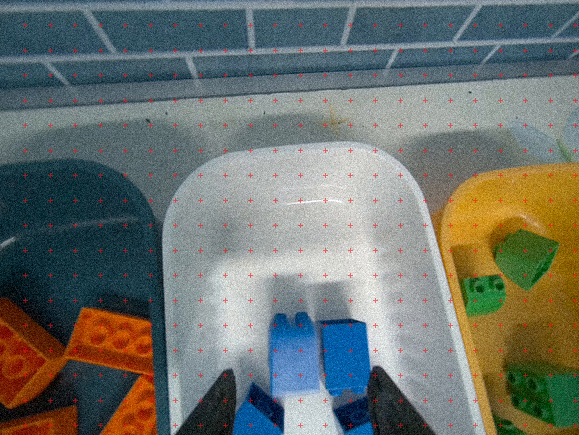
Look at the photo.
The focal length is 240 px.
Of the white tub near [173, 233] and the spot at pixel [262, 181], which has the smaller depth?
the white tub near [173, 233]
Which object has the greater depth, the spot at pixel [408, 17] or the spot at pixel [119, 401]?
the spot at pixel [408, 17]
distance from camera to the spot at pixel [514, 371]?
17.5 cm
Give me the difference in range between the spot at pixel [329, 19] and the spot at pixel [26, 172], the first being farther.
8.6 cm
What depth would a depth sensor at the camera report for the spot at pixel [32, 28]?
20.3 cm
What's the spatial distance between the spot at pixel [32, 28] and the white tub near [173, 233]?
19.7 cm
